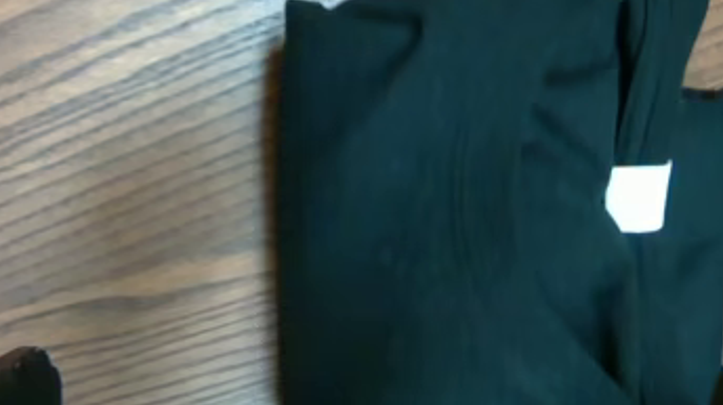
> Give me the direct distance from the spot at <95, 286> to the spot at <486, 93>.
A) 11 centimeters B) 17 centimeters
B
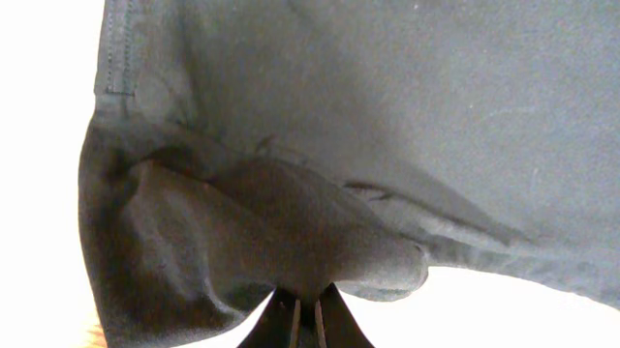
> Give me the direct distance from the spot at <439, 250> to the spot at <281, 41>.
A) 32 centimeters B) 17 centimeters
B
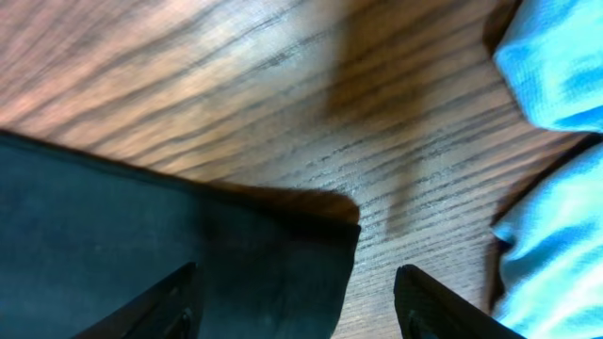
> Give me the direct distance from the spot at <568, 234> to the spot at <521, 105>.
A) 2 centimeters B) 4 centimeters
B
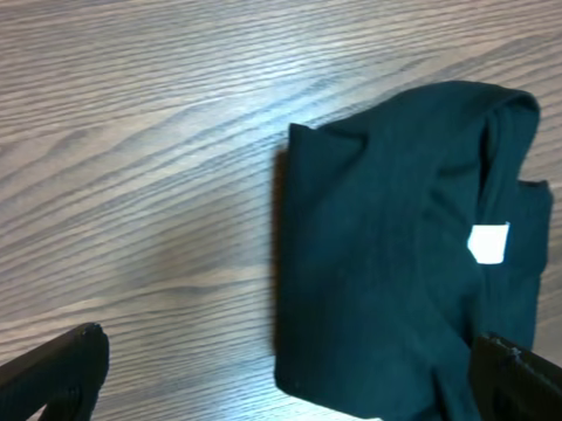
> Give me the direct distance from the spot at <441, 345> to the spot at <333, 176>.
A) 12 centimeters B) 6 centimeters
A
